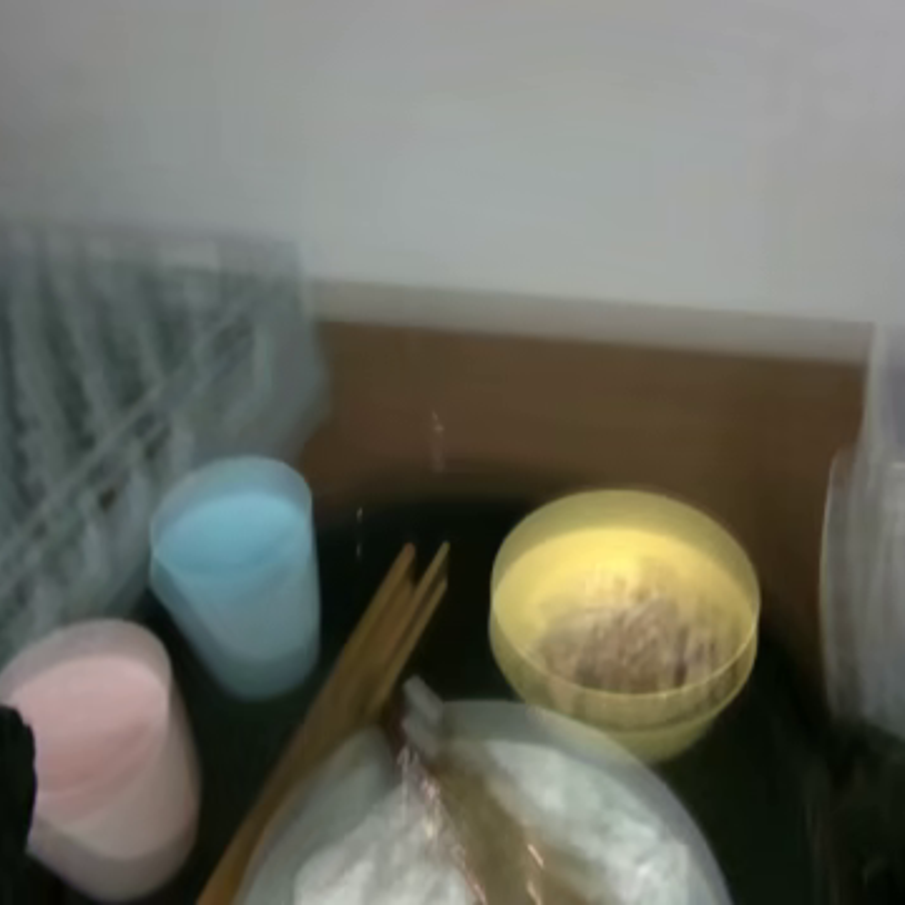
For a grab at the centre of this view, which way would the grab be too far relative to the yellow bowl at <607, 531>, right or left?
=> left
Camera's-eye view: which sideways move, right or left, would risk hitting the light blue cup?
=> left
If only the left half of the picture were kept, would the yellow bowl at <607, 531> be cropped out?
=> yes
